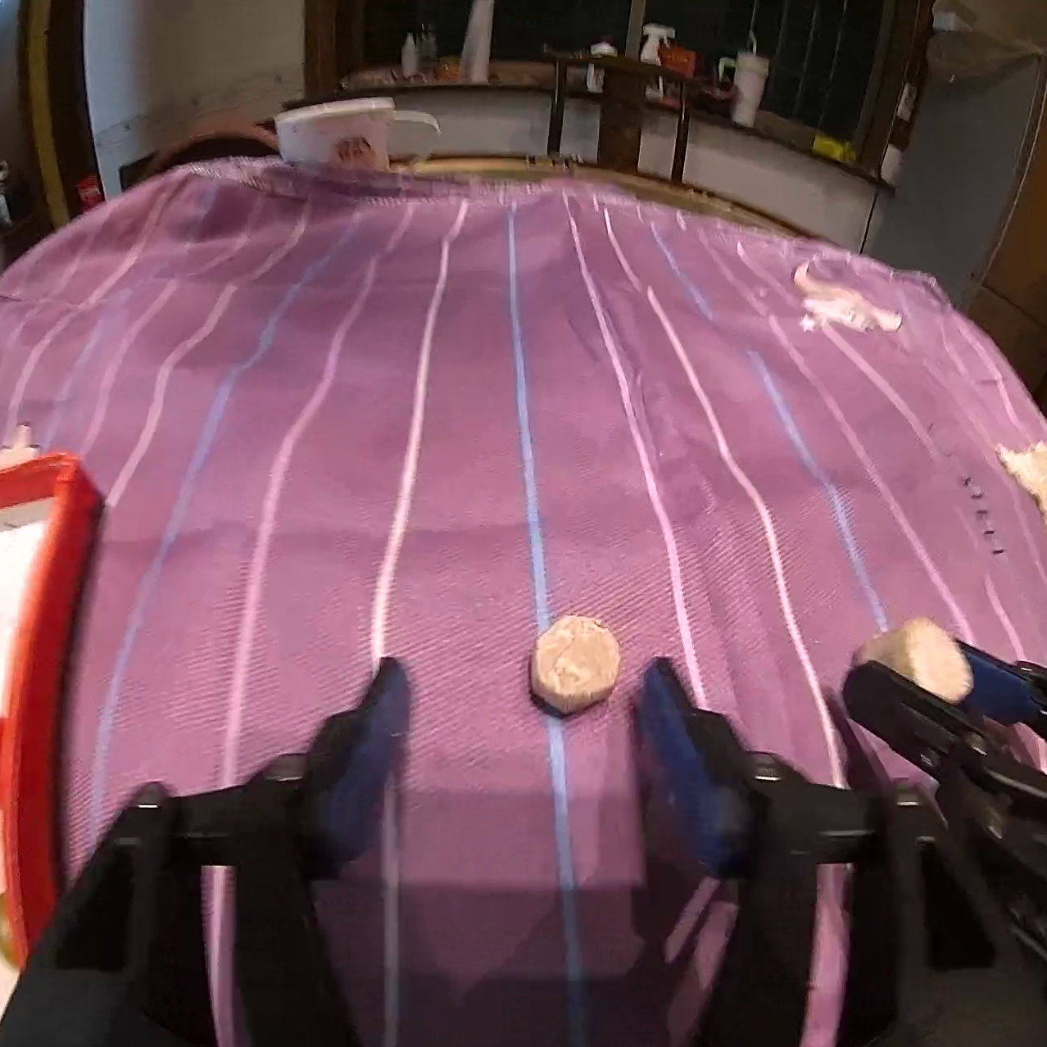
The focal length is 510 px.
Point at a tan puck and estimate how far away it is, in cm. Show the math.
Location: (576, 655)
Edge pixels: (570, 712), (580, 616)
Span in the image = sqrt((580 - 570)**2 + (712 - 616)**2) = 97 px
Actual span ~ 2.4 cm
Distance = focal length * actual span / span in the image = 510 * 2.4 / 97 = 12.6 cm
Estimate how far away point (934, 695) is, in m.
0.10
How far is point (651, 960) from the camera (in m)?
0.09
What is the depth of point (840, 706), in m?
0.13
